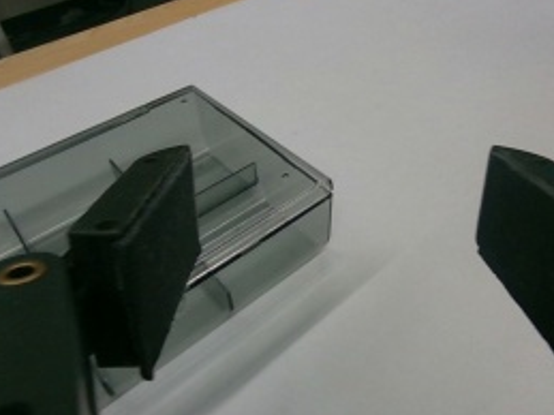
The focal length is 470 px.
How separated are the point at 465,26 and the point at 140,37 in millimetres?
304

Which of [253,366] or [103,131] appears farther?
[103,131]

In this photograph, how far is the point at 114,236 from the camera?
7.3 centimetres

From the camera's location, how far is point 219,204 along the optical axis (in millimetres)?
265

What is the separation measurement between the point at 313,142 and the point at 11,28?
6.063 ft

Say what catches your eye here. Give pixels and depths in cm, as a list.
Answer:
- box (45, 200): 25.7 cm

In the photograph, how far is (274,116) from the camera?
338 mm

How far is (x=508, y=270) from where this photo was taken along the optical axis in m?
0.090

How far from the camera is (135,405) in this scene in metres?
0.199

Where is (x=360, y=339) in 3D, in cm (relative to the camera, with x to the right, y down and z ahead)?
(3.8, 6.0, 21.2)

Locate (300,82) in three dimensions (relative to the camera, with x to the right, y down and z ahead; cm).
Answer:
(1.9, -10.0, 36.8)

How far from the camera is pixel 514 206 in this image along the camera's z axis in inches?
3.39

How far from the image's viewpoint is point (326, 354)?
20.8 cm

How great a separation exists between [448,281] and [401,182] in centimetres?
7.4

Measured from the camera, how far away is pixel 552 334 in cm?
7.7

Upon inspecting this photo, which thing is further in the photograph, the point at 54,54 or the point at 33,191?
the point at 54,54

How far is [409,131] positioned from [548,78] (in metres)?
0.137
